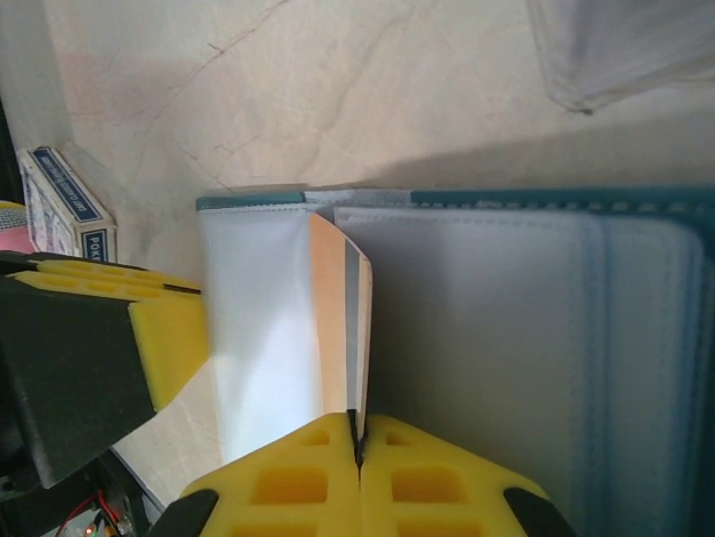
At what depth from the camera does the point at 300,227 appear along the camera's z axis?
0.12 metres

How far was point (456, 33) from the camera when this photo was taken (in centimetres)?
8.3

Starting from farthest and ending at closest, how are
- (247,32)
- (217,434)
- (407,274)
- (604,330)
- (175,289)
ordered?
(217,434) > (175,289) > (247,32) > (407,274) > (604,330)

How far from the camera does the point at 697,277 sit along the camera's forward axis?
0.207ft

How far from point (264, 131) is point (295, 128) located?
0.045ft

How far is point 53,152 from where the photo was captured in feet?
0.86

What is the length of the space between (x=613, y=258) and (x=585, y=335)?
0.01 meters

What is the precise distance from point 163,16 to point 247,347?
116mm

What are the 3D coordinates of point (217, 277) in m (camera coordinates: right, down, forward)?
(-0.049, 0.003, 0.155)

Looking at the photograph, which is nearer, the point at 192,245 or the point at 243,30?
the point at 243,30

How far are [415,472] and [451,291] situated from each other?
36mm

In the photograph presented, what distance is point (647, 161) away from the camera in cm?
6.8

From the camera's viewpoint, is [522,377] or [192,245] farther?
[192,245]

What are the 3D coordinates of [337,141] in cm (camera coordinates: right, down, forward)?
(-0.5, -3.1, 11.0)

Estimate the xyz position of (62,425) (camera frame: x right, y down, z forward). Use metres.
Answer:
(-0.082, 0.044, 0.122)

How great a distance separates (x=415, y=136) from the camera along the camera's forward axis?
0.309 ft

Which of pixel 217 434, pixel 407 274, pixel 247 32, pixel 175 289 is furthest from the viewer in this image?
pixel 217 434

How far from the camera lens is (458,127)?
0.09 meters

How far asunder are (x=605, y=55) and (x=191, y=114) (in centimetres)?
12.9

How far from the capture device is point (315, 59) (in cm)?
10.8

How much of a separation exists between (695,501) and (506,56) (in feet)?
0.26

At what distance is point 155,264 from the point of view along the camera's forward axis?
20.6 centimetres

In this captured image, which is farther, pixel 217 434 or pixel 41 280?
pixel 217 434
